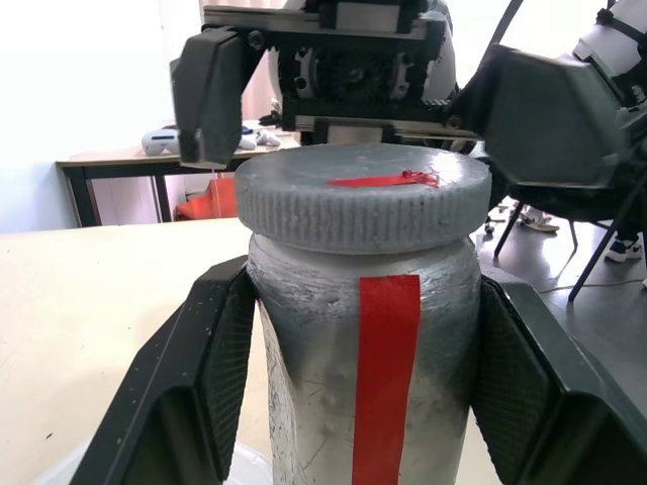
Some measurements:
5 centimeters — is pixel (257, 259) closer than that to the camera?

no

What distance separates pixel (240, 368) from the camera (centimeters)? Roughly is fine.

8 centimeters

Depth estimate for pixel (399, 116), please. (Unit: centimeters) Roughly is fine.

14 centimeters

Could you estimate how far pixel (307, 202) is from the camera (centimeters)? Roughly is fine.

6 centimeters

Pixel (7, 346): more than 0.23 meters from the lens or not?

yes

